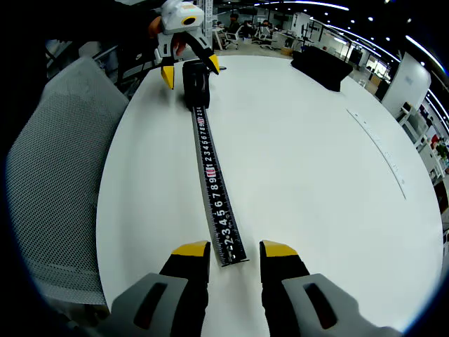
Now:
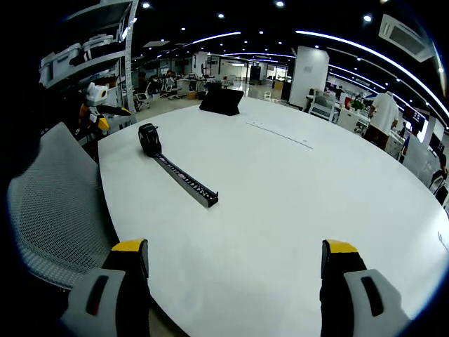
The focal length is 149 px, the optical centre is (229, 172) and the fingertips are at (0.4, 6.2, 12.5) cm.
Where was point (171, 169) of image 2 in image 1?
[200, 137]
